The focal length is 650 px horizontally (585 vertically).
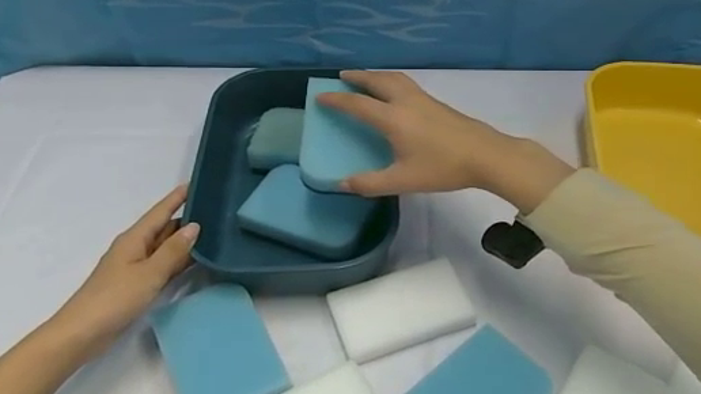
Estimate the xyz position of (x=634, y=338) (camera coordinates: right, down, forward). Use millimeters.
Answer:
(208, 115, 469)

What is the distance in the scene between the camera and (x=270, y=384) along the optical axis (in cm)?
46.0

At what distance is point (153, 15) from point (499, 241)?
0.435 meters

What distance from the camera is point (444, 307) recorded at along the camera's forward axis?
49.4cm

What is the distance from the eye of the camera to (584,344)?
18.33 inches

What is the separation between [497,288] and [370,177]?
0.524 ft

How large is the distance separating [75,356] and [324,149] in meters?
0.214

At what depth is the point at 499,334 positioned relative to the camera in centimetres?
46.5

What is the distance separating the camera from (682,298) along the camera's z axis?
12.95 inches

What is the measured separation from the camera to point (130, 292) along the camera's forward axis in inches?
17.49

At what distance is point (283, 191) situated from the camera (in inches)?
21.59

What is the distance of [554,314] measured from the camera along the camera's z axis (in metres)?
0.492

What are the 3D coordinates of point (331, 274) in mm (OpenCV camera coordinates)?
(-14, 66, 513)

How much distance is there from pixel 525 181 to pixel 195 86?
0.452 meters

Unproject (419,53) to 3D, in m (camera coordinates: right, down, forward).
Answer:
(0.075, -0.172, 0.682)

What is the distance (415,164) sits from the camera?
42.2cm

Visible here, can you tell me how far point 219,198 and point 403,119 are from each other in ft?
0.724
